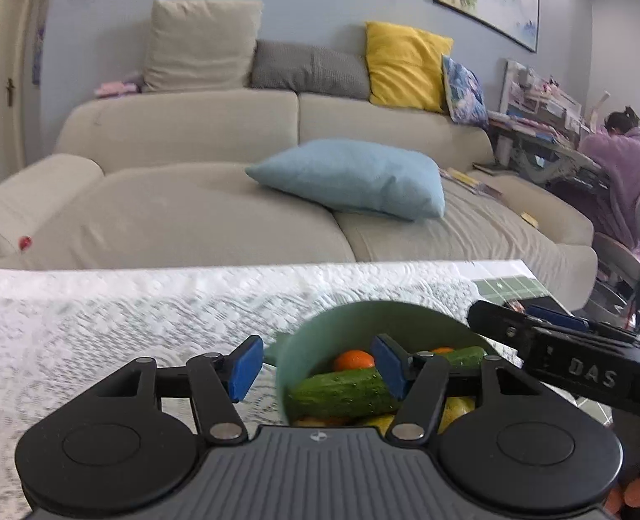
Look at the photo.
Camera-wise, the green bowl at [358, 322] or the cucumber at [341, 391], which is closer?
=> cucumber
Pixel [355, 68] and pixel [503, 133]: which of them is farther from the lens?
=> pixel [503, 133]
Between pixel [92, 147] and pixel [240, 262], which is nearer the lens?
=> pixel [240, 262]
